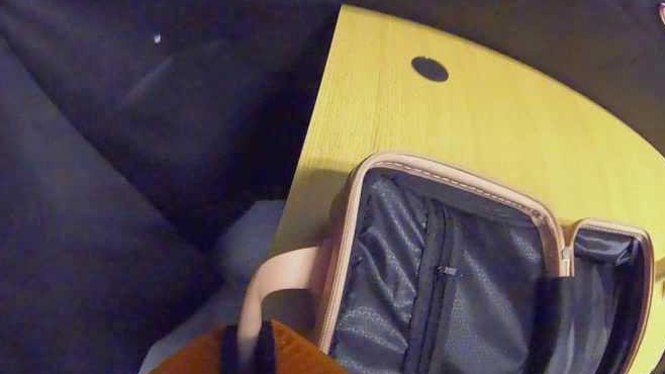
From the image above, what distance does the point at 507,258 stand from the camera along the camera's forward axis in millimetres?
256

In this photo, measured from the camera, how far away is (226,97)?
1.425 ft

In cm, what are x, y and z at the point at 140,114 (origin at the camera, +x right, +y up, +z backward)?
(-21.6, 9.6, -32.1)

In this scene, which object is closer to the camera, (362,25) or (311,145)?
(311,145)

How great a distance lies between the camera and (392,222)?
24.2 cm

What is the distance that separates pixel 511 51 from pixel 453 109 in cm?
24.6

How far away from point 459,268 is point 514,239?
0.221 feet

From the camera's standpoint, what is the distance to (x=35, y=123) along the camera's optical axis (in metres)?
0.199

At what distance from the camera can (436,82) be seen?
15.92 inches

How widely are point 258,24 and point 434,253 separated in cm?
38.6

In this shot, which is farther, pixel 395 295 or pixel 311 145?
pixel 311 145

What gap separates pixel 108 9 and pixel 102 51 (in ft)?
0.167

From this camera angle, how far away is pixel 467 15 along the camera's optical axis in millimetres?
416

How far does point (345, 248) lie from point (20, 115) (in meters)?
0.294

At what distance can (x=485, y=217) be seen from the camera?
0.861ft

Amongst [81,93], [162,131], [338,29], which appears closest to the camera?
[81,93]

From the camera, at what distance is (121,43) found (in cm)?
25.5

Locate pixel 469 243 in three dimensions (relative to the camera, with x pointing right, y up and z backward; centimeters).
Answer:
(11.8, -5.2, -25.7)

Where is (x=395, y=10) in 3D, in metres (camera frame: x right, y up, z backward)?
(0.121, 0.319, -0.456)

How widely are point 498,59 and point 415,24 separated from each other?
15.8cm

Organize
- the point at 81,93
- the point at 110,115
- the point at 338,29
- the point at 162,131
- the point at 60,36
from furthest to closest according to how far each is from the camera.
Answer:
the point at 338,29, the point at 162,131, the point at 110,115, the point at 81,93, the point at 60,36

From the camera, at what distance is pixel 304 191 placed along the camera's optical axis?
0.989ft

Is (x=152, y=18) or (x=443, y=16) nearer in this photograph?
(x=152, y=18)
